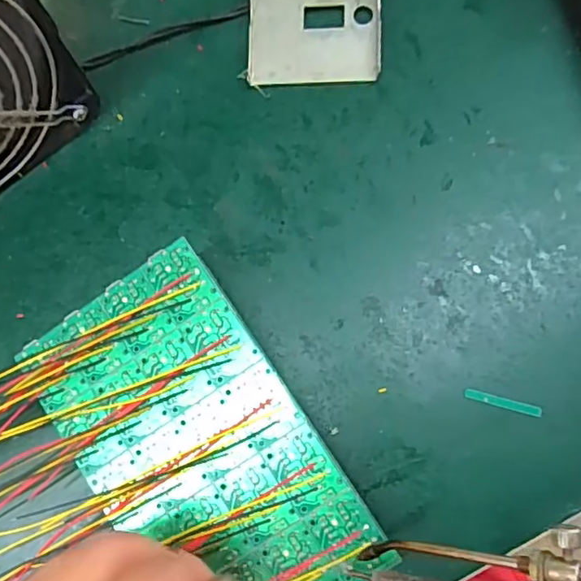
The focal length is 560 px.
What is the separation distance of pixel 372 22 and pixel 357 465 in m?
0.229

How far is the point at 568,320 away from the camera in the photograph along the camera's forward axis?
286mm

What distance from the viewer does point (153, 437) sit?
25.6 centimetres

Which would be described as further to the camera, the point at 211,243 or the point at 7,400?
the point at 211,243

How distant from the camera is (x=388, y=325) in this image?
0.290 metres

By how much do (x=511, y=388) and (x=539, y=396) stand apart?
0.013m

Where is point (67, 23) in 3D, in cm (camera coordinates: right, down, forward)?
(-13.0, -15.2, 34.5)

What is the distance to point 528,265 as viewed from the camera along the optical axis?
0.961 ft

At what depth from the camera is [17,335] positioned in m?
0.300

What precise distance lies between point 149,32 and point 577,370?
28.9 centimetres

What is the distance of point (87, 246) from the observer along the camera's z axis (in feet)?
1.020

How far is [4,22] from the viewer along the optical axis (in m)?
0.243

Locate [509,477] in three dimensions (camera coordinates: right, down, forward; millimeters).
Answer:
(105, 91, 270)

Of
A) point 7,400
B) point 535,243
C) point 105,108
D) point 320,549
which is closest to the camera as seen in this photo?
point 320,549

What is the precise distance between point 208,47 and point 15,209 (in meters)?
0.140

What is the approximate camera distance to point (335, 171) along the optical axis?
1.019 ft

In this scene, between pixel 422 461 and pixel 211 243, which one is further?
pixel 211 243

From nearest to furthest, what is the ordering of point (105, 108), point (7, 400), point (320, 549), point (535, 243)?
point (320, 549) < point (7, 400) < point (535, 243) < point (105, 108)

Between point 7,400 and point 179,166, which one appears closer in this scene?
point 7,400

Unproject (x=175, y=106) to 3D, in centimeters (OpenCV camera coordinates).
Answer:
(-6.5, -9.9, 32.7)

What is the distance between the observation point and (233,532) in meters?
0.242

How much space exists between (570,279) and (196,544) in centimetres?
21.9
